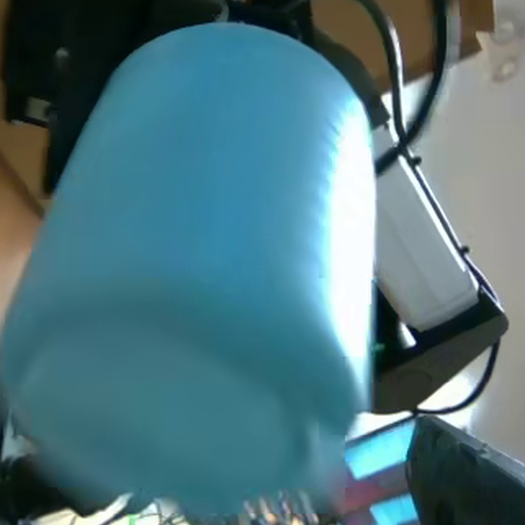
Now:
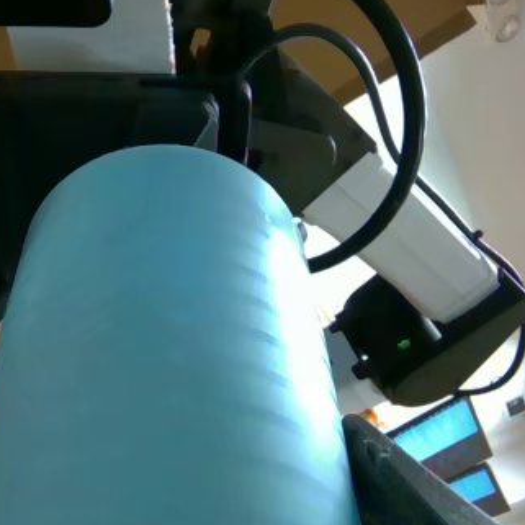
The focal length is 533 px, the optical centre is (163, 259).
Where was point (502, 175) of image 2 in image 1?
[479, 211]
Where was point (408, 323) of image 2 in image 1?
[386, 327]
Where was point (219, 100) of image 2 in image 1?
moved
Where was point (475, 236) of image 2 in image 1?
[461, 251]
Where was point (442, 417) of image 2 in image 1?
[392, 437]
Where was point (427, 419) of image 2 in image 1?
[379, 436]
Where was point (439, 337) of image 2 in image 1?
[412, 345]
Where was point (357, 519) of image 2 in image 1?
on the gripper
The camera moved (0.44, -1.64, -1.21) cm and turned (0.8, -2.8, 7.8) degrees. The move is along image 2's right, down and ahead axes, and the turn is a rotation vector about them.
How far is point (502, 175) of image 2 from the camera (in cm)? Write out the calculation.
Same point in image 1: (479, 211)
Lens distortion: small
With the camera's turn undone = (479, 211) rotated by (-0.8, 2.8, -7.8) degrees = (505, 172)
Disparity in x = 505 - 502 = 3 px, too small to triangulate
Depth by eye ≈ 311.2 cm
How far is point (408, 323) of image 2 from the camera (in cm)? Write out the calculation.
Same point in image 1: (386, 327)
Lens distortion: small
With the camera's turn undone = (386, 327) rotated by (-0.8, 2.8, -7.8) degrees = (425, 303)
Disparity in y = 303 - 323 = -20 px
Pixels from centre = 303 - 259 = 44 px
Depth = (focal length × move down - pixels from centre × move ahead) / disparity = (533 × (-1.64) - 44 × (-1.21)) / (-20) = (-874.12 - (-53.24)) / (-20) = -820.88 / (-20) = 41.0 cm
